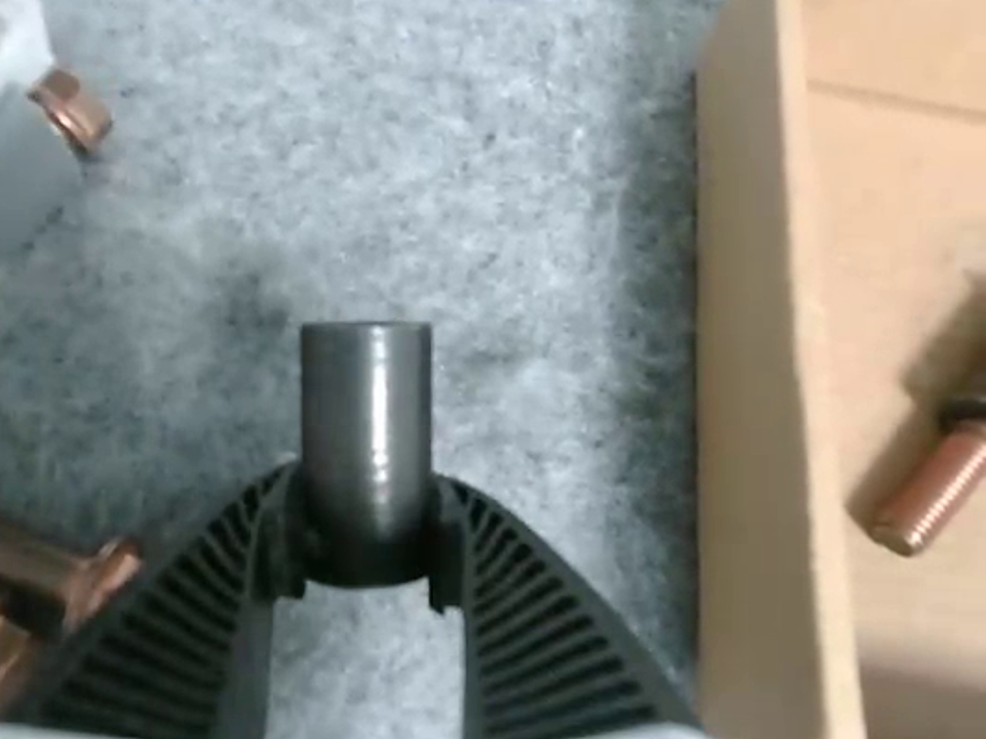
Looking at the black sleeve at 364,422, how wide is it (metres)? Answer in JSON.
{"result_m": 0.018}
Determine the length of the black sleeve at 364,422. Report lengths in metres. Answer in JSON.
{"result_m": 0.036}
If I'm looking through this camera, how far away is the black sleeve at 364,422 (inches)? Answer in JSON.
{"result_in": 4.5}
